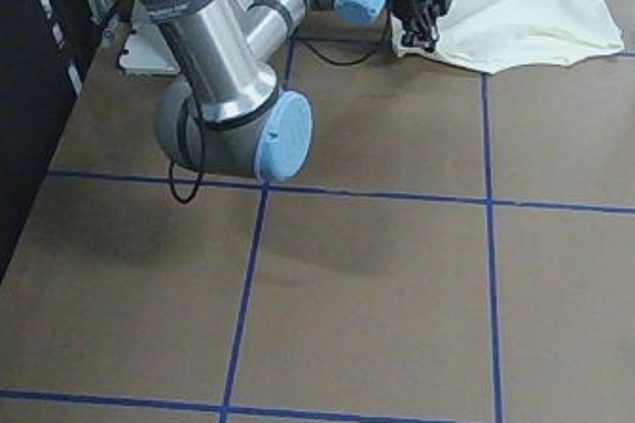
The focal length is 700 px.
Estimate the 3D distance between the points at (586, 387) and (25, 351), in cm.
84.6
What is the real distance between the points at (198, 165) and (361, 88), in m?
0.55
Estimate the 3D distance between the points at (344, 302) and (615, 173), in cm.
55.7
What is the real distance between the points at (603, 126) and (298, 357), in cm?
73.6
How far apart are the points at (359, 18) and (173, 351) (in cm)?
61.0
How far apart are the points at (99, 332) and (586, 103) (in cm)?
98.2
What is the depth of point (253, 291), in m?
1.13
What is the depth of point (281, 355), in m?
1.07
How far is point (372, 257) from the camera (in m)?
1.17
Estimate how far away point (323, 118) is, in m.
1.34
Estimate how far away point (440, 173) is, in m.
1.27
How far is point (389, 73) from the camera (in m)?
1.42
